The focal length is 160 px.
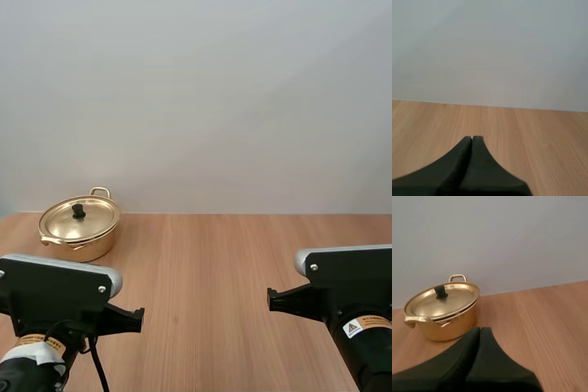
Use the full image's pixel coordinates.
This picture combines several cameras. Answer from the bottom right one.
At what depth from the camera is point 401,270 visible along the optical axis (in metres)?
0.471

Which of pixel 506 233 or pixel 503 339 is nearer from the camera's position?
pixel 503 339

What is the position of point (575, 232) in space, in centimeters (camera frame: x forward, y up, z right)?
(42.8, 17.2, 23.8)

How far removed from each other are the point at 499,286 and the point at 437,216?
25.4 cm

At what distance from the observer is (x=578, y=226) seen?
42.0cm

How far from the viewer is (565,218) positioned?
411 millimetres

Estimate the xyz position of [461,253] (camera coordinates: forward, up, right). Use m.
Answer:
(0.452, 0.113, -0.081)

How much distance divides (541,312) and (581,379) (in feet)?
0.587

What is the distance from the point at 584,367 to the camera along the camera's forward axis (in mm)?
239

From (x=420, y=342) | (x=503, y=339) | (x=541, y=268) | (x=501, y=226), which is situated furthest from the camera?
(x=541, y=268)

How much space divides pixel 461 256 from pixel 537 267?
22.6 centimetres

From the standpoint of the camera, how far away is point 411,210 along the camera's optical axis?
39.7cm

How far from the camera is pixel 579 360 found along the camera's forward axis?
25.0cm

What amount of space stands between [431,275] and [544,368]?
1.276 ft

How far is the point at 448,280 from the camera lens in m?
0.489

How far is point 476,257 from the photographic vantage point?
1.499 ft

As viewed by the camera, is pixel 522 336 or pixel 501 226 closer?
pixel 522 336

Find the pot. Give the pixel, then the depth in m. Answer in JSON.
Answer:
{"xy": [443, 312], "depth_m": 0.310}
